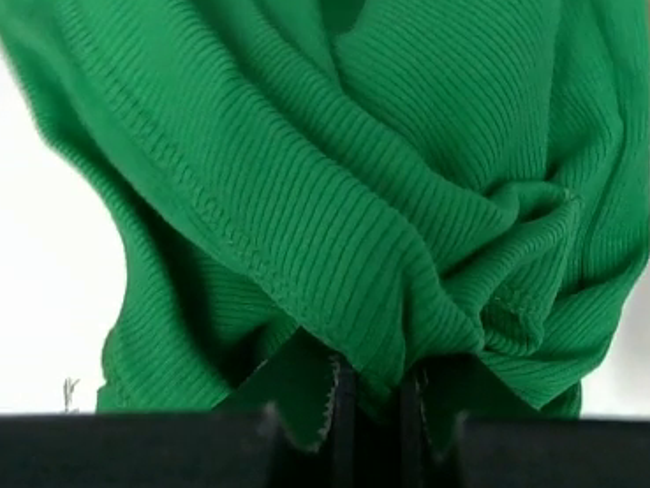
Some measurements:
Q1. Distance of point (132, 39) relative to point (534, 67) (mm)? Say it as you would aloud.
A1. seventy-three millimetres

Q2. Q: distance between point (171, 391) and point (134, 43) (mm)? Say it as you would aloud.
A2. sixty-five millimetres

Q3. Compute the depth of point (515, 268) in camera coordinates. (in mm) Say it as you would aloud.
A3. one hundred twenty-five millimetres

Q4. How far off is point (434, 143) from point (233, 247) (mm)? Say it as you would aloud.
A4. forty-one millimetres

